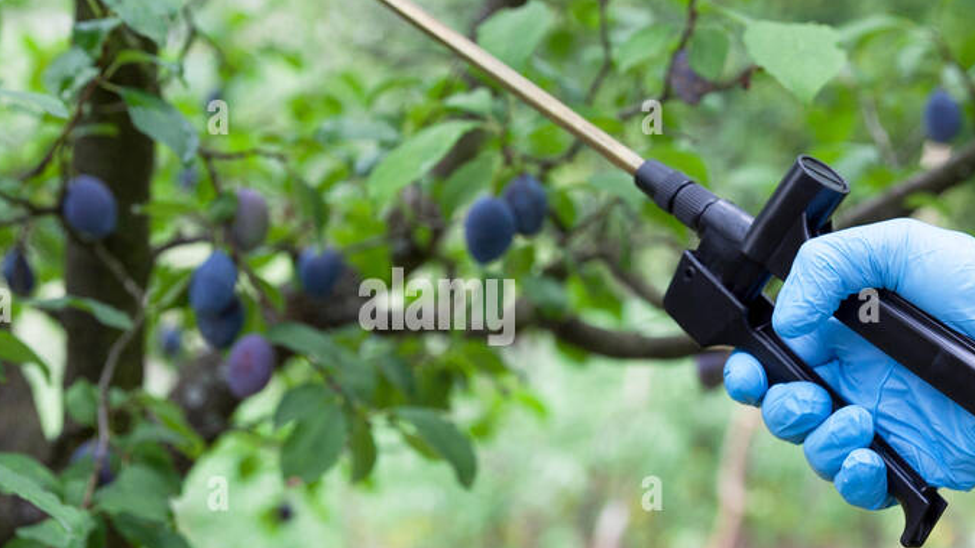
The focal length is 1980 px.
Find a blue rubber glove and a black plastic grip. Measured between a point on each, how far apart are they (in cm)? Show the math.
Blue rubber glove: at (890, 395), depth ~ 84.3 cm
Black plastic grip: at (890, 459), depth ~ 74.2 cm
Gap across the image ~ 3.2 cm
Depth gap = 84.3 - 74.2 = 10.1 cm
Distance = sqrt(gap across the image**2 + depth gap**2) = sqrt(3.2**2 + 10.1**2) = 10.6 cm
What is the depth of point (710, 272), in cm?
74.4
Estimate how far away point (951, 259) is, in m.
0.798
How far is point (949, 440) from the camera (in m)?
0.827
